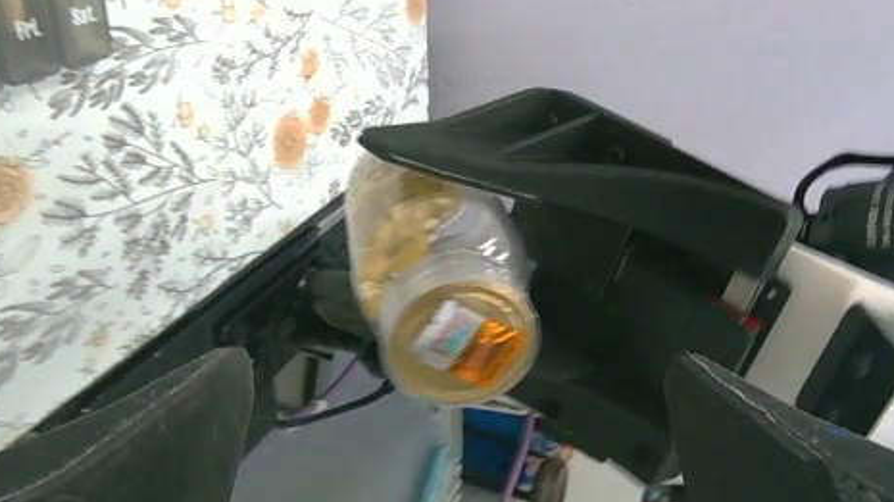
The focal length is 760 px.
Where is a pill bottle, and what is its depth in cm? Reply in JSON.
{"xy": [435, 251], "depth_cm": 19.4}
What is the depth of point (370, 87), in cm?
61.3
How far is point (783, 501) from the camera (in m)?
0.096
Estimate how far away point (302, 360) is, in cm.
59.3
